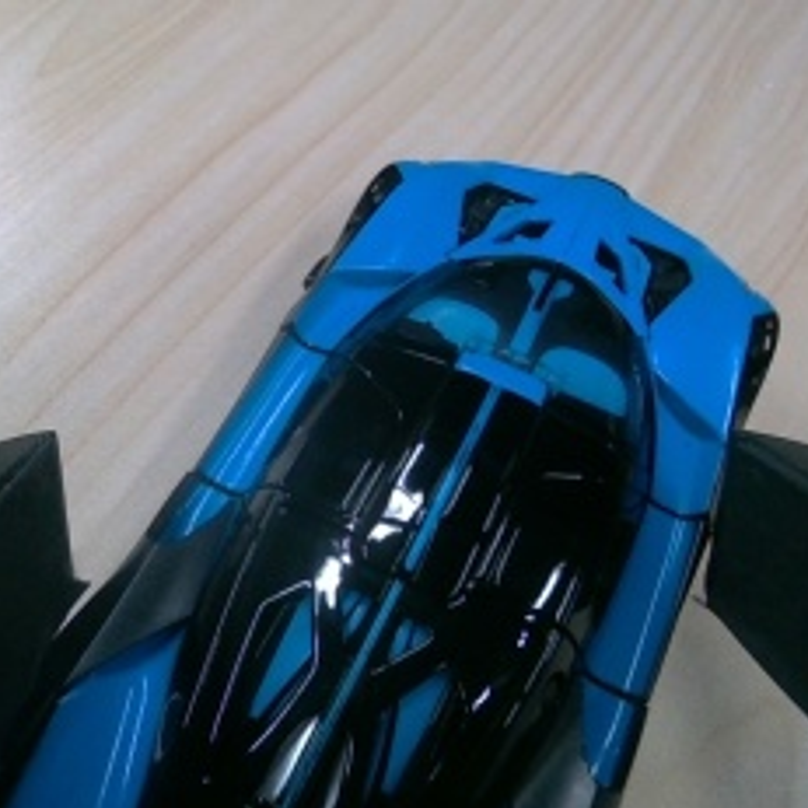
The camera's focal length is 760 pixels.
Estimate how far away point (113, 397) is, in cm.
13.3
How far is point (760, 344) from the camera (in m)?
0.099
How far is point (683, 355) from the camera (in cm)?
10.6
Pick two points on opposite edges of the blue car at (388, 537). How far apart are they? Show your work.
True size ≈ 6.3 cm
Edge pixels: (195, 468), (666, 637)
Size in pixels = sqrt((666 - 195)^2 + (637 - 468)^2) = 500 px
